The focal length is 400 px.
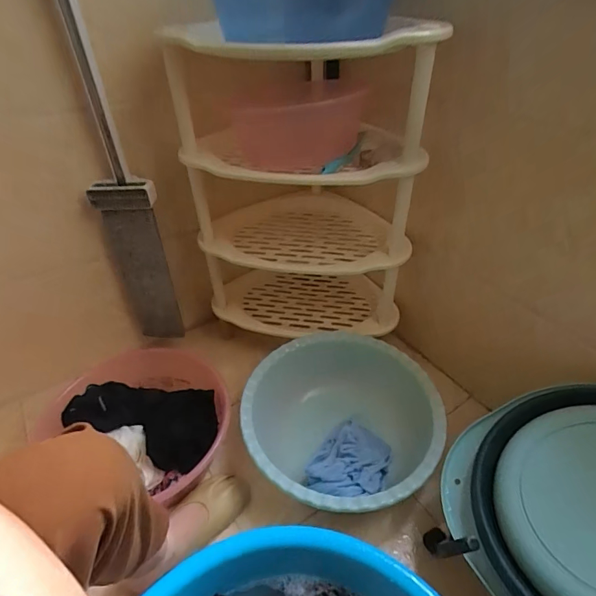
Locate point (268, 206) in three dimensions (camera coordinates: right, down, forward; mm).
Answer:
(-74, -229, 1002)

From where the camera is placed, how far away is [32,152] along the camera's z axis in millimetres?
707

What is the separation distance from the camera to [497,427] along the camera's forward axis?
2.014 ft

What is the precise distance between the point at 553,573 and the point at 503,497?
0.093m

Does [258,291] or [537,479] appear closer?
[537,479]

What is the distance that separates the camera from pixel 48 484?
313 millimetres

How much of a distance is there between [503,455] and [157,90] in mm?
785

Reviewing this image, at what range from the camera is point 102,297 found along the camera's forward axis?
2.944ft

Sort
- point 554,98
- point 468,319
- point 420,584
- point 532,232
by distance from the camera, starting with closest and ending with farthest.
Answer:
point 420,584, point 554,98, point 532,232, point 468,319

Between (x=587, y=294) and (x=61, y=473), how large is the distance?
0.738 metres

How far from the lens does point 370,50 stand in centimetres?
59.0

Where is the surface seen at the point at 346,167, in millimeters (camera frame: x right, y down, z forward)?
(93, -250, 763)

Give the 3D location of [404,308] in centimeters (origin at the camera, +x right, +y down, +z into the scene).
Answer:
(25.5, 2.4, 95.2)

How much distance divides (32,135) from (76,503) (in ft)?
2.112

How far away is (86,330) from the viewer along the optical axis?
0.932 metres

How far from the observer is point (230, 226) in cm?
102.2

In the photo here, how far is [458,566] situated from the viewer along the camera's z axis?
0.650 meters

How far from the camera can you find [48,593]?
0.244 m

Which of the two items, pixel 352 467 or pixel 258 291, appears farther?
pixel 258 291

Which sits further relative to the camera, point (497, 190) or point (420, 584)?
point (497, 190)

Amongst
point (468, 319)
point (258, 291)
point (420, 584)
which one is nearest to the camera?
point (420, 584)

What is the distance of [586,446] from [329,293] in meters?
0.661

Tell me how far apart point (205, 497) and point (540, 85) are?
2.861ft
